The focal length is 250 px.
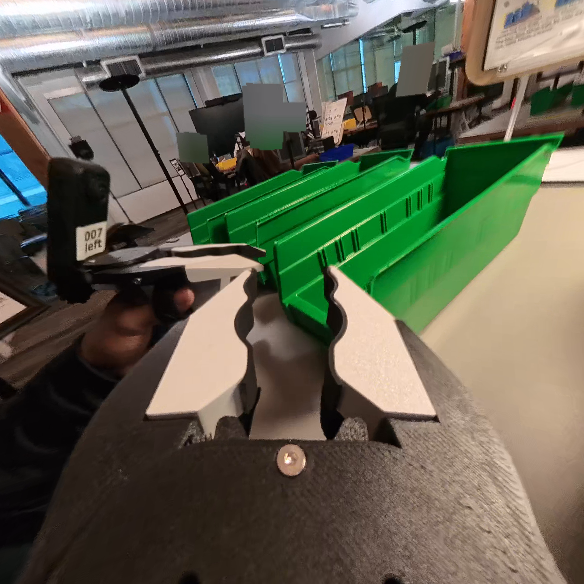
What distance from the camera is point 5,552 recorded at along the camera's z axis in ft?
0.620

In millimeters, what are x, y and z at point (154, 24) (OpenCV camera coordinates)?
(-2125, -4126, 3775)

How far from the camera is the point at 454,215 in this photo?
165mm

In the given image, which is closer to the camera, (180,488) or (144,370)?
(180,488)

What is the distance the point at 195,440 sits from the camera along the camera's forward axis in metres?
0.063

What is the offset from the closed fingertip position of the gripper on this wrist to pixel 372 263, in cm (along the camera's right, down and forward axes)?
(9.2, -1.7, 12.4)

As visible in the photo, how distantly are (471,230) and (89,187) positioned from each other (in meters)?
0.310

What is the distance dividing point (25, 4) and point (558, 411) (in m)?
5.170

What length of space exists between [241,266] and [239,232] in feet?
0.546

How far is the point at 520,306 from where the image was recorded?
211mm

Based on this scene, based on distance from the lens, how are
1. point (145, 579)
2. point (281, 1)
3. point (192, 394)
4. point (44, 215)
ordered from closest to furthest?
1. point (145, 579)
2. point (192, 394)
3. point (44, 215)
4. point (281, 1)

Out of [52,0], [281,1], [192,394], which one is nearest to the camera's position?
[192,394]

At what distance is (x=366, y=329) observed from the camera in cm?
9.0

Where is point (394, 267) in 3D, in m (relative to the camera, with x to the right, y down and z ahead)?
(0.061, -0.014, 0.144)

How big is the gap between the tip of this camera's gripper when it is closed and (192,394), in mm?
100

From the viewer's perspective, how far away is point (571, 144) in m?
1.218

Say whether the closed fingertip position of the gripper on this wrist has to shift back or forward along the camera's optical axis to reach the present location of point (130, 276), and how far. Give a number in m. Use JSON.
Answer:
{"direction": "forward", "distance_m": 0.041}

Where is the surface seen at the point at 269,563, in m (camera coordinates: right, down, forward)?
(-0.003, 0.042, 0.038)

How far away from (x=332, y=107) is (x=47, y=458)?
348.2 centimetres

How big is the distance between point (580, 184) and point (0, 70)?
5.642 metres

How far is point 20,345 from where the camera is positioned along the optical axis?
2.497m

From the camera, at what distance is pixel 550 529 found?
0.111 m

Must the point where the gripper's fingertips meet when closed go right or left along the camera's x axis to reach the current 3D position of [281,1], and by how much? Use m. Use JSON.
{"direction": "left", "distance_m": 0.180}

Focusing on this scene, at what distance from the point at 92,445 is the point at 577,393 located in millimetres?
241

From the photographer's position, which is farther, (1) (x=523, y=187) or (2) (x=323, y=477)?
(1) (x=523, y=187)

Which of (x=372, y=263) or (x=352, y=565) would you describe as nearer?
(x=352, y=565)

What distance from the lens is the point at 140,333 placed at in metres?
0.236
